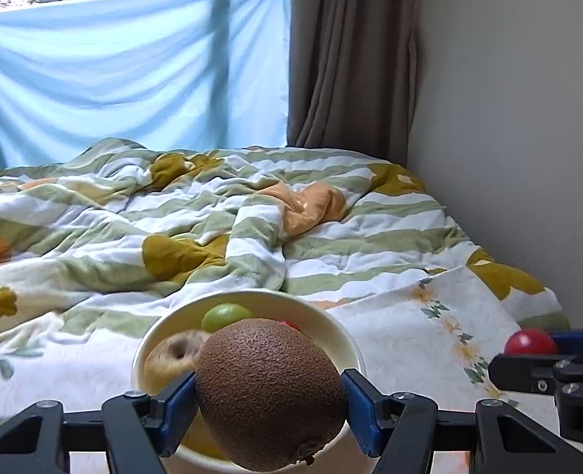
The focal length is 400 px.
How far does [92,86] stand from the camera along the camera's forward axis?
1265 millimetres

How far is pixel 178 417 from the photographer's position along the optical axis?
0.349 ft

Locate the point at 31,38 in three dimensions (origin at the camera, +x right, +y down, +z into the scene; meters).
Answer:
(-0.903, -0.746, 1.092)

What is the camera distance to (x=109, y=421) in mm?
82

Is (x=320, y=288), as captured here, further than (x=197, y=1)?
No

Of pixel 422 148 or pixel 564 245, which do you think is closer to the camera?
pixel 564 245

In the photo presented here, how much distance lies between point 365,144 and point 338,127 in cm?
13.6

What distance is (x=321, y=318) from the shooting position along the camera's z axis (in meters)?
0.378

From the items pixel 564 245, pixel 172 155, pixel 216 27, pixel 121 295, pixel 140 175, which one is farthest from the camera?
pixel 216 27

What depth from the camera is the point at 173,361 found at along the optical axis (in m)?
0.280

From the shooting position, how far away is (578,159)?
2.378 ft

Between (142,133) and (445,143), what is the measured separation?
106.7 centimetres

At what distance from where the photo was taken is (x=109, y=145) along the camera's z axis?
3.933 feet

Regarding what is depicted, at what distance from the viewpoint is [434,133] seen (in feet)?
4.156

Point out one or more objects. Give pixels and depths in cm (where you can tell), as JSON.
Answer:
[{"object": "small glossy red round fruit", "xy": [530, 344]}, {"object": "cream round ceramic bowl", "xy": [338, 332], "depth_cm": 36.4}, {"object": "fuzzy brown oval kiwi", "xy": [270, 394], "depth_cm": 11.4}]

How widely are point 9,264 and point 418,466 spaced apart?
833 millimetres

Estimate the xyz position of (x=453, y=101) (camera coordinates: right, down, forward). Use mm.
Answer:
(505, -434, 1143)

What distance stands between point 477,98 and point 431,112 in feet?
0.783
